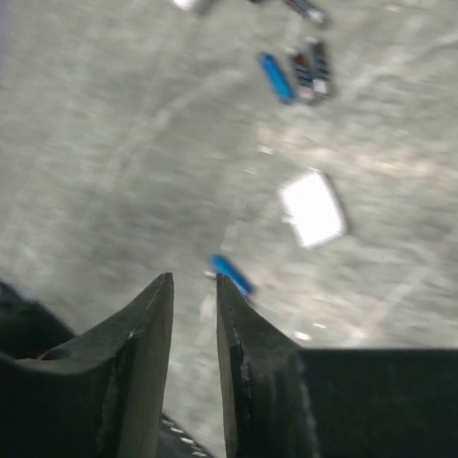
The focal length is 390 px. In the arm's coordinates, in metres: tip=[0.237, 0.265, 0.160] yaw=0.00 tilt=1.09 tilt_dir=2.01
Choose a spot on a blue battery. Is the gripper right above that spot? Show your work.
Blue battery: at (283, 89)
Going straight down, the gripper lands at: (340, 271)
Error right in the picture ≈ -0.035 m
Error up in the picture ≈ 0.133 m
Picture right, in the arm's axes = (cos(yaw), sin(yaw)) = (cos(0.00), sin(0.00)) = (1.000, 0.000)
Picture up, in the arm's axes = (-sin(yaw), cos(yaw)) = (0.000, 1.000)
Move = error right × picture right + error up × picture up = -0.035 × (1.000, 0.000) + 0.133 × (0.000, 1.000) = (-0.035, 0.133) m
Goal = tip + move = (0.237, 0.265) + (-0.035, 0.133) = (0.202, 0.398) m
Distance to move = √((-0.035)² + 0.133²) = 0.138 m
Lined up (within 0.02 m)? 0.138 ≥ 0.02, so no
